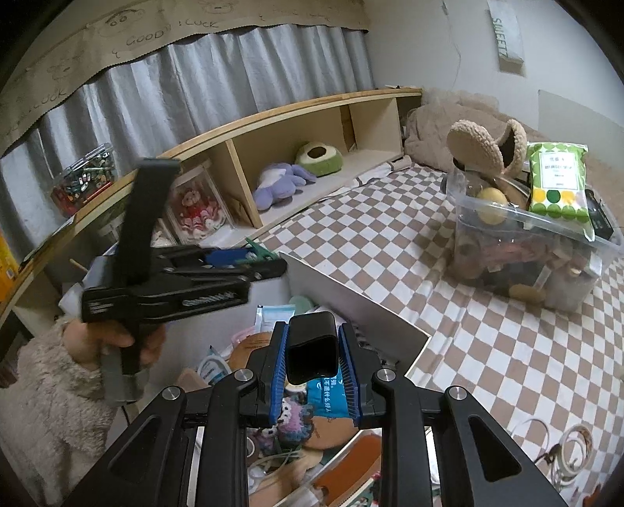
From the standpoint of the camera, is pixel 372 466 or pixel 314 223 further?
pixel 314 223

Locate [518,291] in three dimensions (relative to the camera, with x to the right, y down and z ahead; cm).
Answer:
(39.0, 4.5, 33.7)

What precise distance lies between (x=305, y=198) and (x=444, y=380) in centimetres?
60.0

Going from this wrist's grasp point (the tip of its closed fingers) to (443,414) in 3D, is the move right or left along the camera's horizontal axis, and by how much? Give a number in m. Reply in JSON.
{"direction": "right", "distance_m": 0.040}

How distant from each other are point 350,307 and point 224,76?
84.9cm

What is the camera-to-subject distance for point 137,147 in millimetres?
519

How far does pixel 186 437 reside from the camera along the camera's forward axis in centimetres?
5.2

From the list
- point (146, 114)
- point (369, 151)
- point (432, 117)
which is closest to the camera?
point (146, 114)

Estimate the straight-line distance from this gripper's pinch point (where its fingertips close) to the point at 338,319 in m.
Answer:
0.22

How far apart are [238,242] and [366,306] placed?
41.2cm

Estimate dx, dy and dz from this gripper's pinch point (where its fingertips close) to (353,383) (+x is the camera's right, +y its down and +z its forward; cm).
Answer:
(1.2, 0.3, -5.5)

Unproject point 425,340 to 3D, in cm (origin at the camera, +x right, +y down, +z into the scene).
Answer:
(12.0, 7.8, 23.3)

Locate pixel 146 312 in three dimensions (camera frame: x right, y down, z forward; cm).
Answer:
(-10.2, 2.7, 11.8)

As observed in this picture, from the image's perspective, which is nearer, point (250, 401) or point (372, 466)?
point (250, 401)

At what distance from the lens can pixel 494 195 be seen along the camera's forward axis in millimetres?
278

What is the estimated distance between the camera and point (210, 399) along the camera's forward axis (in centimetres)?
6.1

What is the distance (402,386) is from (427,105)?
41.86 inches

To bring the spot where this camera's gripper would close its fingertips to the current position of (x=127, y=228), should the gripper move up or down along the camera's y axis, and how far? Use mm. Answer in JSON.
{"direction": "up", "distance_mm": 60}

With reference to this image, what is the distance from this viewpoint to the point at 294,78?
753mm

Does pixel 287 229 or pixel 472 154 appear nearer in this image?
pixel 472 154

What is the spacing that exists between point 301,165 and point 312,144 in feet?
0.40

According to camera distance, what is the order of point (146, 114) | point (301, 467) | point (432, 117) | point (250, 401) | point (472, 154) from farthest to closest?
point (432, 117), point (146, 114), point (472, 154), point (301, 467), point (250, 401)

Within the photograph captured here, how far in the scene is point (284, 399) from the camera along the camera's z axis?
236 millimetres

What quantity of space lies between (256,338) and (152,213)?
24.0 centimetres

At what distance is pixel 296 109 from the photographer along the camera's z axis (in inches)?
20.57

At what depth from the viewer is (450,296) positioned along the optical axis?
0.40 m

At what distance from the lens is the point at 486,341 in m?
0.31
